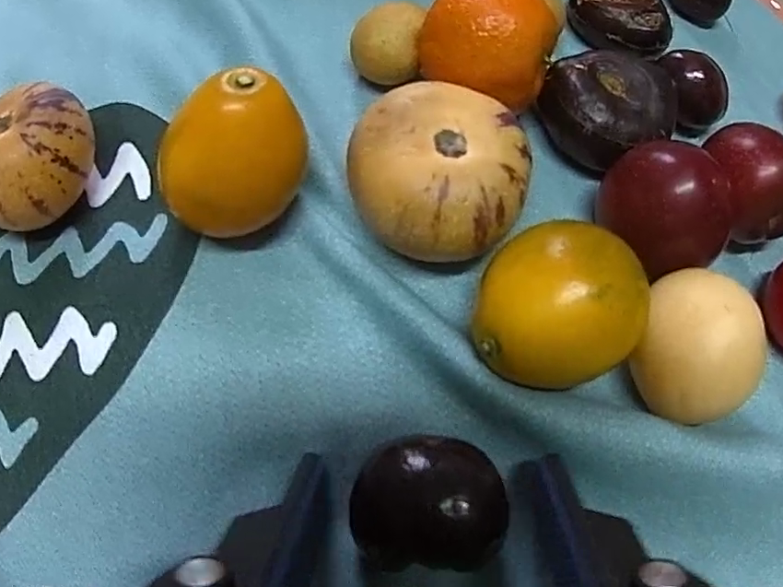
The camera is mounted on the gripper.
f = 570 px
**If the arm must grab whichever item is horizontally nearer the left edge of the image, which does it take, the dark plum or the striped pepino melon?**
the striped pepino melon

**If someone who confuses left with right were asked to point at the object on the left here, which would they point at, the dark plum or the orange-yellow fruit @ (233, 166)?**
the dark plum

**If the frame stays fixed, which way must the picture move to put the striped pepino melon in the centre, right or left?**
right

